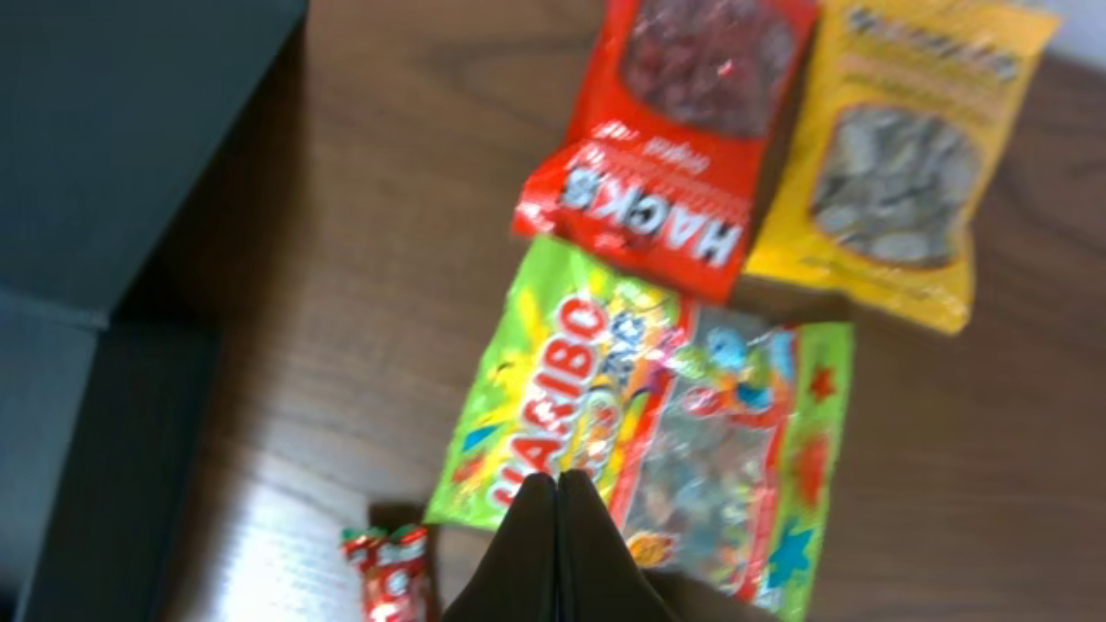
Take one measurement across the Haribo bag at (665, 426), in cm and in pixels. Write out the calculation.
Actual size: about 17.8 cm
Endpoints: (477, 376), (830, 470)
Size in pixels = sqrt((830 - 477)^2 + (470 - 376)^2) = 365 px
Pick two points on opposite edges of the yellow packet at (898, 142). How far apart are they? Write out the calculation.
Actual size: about 9.7 cm
Endpoints: (802, 113), (992, 171)
Size in pixels = sqrt((992 - 802)^2 + (171 - 113)^2) = 199 px
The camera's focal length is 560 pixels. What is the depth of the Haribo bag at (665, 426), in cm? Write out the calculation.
Depth = focal length * actual size / size in pixels = 560 * 17.8 / 365 = 27.3 cm
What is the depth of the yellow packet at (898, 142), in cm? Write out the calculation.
Depth = focal length * actual size / size in pixels = 560 * 9.7 / 199 = 27.3 cm
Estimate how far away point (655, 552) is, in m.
0.266
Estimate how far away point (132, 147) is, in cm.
23.1
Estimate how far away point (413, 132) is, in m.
0.286
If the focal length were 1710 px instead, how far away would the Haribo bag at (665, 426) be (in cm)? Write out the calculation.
Depth = focal length * actual size / size in pixels = 1710 * 17.8 / 365 = 83.4 cm
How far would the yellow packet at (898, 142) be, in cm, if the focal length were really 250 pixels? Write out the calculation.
Depth = focal length * actual size / size in pixels = 250 * 9.7 / 199 = 12.2 cm
